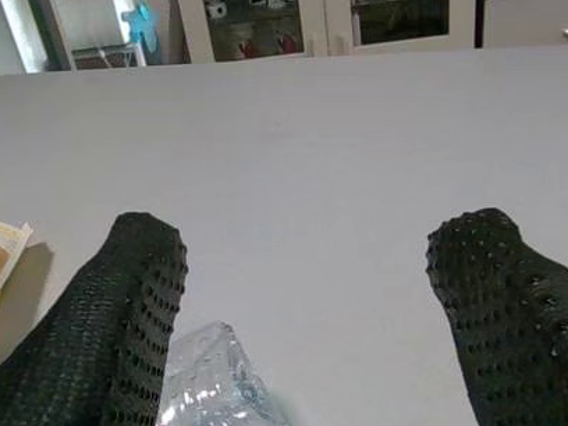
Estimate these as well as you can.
Report the depth value at the surface at (500, 383).
A) 0.129 metres
B) 0.050 metres
C) 0.080 metres
C
Tell me which of the surface at (92, 306) and the surface at (301, 230) sits nearer to the lens.
A) the surface at (301, 230)
B) the surface at (92, 306)
B
I want to know how far the surface at (293, 237) is from the camera.
A) 0.505 metres
B) 0.837 metres
C) 0.304 metres
C
What's the camera depth reading for the surface at (215, 177)?
A) 0.174 metres
B) 0.118 metres
C) 0.380 metres
D) 0.257 metres
C
Do you think the surface at (480, 397) or the surface at (379, 171) is closer to the camera?
A) the surface at (480, 397)
B) the surface at (379, 171)
A
